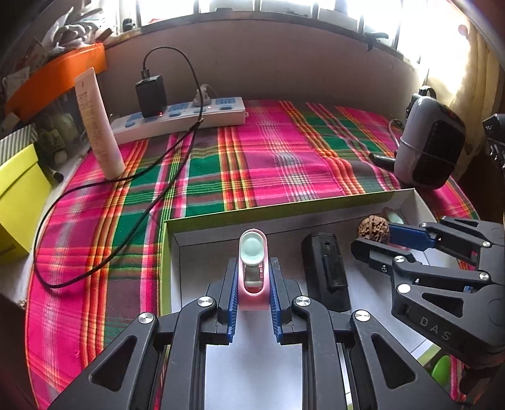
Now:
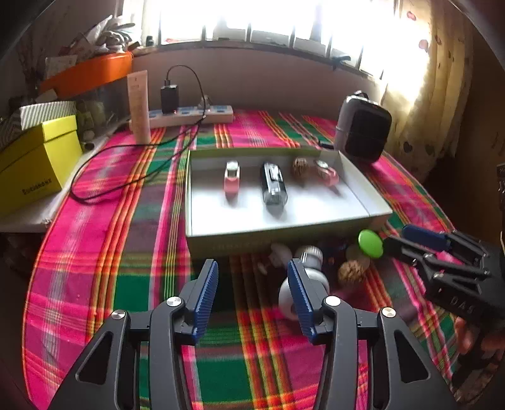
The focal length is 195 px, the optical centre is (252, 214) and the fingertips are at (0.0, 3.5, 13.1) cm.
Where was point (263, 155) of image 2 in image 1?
[306, 213]
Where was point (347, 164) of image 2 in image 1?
[423, 209]
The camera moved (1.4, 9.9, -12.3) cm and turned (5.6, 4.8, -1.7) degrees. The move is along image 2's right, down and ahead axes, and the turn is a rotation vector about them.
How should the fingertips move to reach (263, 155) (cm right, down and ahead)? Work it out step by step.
Match in image 1: (306, 213)
Lens distortion: small
Without the rotation = (306, 213) rotated by (-5.6, -4.8, 1.7) degrees = (289, 233)
Shift in y = 233 - 155 = 78 px
Pixels from centre = 233 - 214 = 19 px
Depth = (focal length · move down - pixels from centre · move ahead) / shift = (195 · 9.9 - 19 · (-12.3)) / 78 = (1930.5 - (-233.7)) / 78 = 2164.2 / 78 = 27.7 cm
Right of the camera ≈ 1.6 cm
Down from the camera ≈ -8.6 cm
Offset = (right, down, depth) - fingertips = (1.6, -8.6, 27.7) - (0.0, 3.5, 13.1) = (1.6, -12.1, 14.6) cm
Would the fingertips close on that exact spot? no
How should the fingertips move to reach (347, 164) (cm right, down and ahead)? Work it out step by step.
Match in image 1: (423, 209)
Lens distortion: too large to triangulate
Estimated depth ≈ 27.9 cm
Right of the camera ≈ 15.2 cm
Down from the camera ≈ -8.0 cm
Offset = (right, down, depth) - fingertips = (15.2, -8.0, 27.9) - (0.0, 3.5, 13.1) = (15.2, -11.5, 14.8) cm
Would the fingertips close on that exact spot? no
